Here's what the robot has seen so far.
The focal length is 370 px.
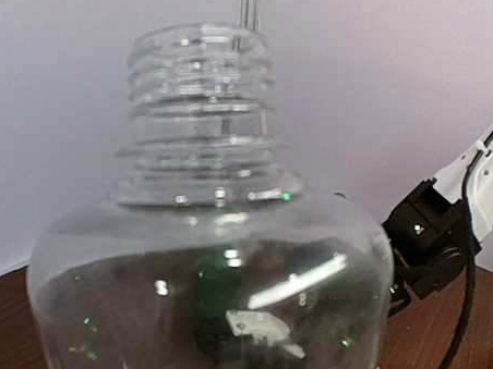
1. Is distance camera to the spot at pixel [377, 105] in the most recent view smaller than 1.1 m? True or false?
True
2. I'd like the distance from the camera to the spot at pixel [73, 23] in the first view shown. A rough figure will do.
About 0.51 m
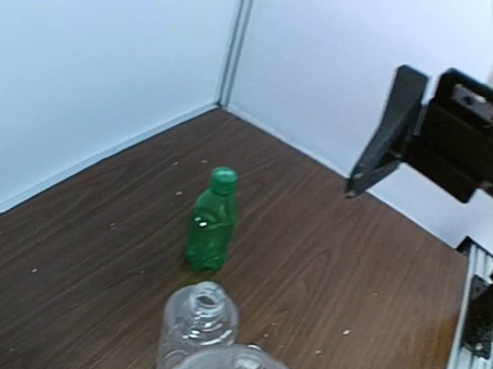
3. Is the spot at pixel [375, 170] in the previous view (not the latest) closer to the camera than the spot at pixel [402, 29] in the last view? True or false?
False
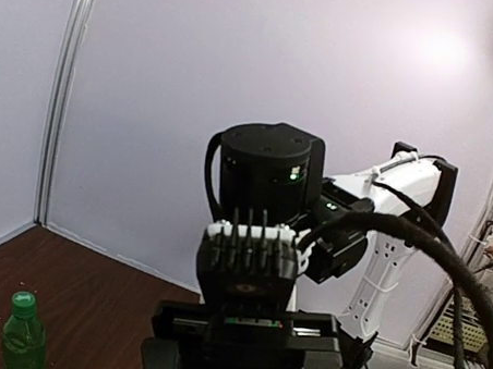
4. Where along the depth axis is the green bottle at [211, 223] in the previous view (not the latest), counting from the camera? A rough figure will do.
About 0.45 m
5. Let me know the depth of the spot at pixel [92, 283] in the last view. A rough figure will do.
About 0.68 m
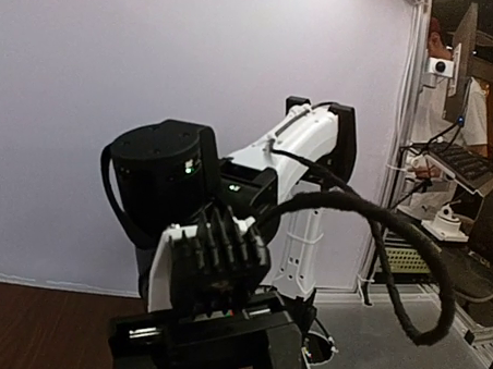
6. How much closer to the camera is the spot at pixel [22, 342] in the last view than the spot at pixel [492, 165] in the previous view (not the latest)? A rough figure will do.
0.15 m
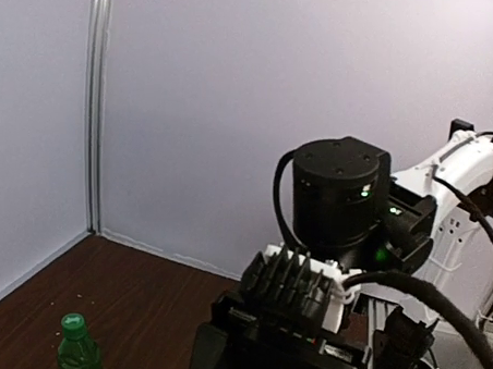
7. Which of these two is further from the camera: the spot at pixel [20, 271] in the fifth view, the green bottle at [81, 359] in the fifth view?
The spot at pixel [20, 271] in the fifth view
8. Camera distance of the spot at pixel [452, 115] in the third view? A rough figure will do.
About 0.68 m
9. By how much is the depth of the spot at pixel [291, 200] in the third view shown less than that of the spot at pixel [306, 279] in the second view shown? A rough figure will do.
0.33 m
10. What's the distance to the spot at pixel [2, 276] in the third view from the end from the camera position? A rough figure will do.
About 0.59 m
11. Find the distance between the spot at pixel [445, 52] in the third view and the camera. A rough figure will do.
About 0.66 m
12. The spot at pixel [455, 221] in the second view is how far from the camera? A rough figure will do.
About 0.76 m
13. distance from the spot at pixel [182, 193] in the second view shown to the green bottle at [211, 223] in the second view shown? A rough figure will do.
About 0.19 m
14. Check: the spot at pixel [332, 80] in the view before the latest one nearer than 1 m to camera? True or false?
True
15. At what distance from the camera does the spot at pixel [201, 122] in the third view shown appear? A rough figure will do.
About 0.76 m
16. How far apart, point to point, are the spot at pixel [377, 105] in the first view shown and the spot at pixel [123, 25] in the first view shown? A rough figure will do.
About 0.52 m
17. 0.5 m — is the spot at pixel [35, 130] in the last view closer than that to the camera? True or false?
False
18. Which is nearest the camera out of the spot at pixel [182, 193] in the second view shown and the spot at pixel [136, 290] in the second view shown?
The spot at pixel [136, 290] in the second view shown
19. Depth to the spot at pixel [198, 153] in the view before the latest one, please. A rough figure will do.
About 0.22 m
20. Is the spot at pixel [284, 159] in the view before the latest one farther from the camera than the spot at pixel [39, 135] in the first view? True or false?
False
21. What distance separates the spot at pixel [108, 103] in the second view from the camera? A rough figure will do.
About 0.63 m
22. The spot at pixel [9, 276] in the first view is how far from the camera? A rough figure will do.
About 0.49 m
